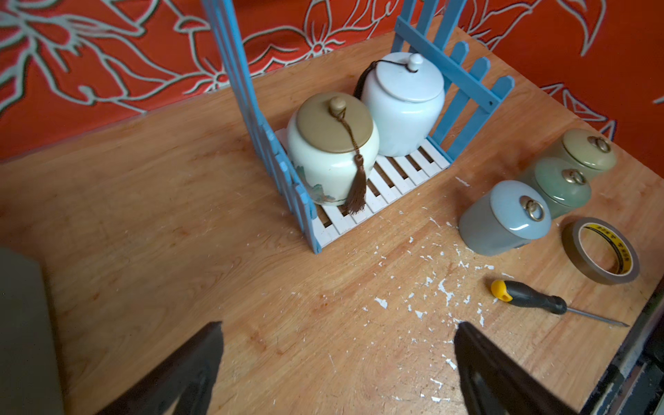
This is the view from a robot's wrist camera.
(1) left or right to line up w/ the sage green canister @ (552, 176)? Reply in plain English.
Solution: Right, as far as I can tell.
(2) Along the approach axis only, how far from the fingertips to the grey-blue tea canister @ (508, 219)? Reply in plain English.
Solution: Roughly 19 centimetres ahead of the tips.
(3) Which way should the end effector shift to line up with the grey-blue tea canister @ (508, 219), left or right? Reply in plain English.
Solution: From what I can see, right.
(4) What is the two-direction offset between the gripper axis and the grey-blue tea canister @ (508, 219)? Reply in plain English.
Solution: Go 22 centimetres right and 7 centimetres down.
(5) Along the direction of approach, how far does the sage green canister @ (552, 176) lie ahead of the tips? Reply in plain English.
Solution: 24 centimetres more.
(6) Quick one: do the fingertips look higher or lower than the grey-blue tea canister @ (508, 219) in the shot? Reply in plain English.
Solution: In the shot, the fingertips appear lower than the grey-blue tea canister @ (508, 219).
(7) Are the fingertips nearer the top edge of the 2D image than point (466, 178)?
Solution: No.
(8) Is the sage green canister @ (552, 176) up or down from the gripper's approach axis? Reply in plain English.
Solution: Go down.
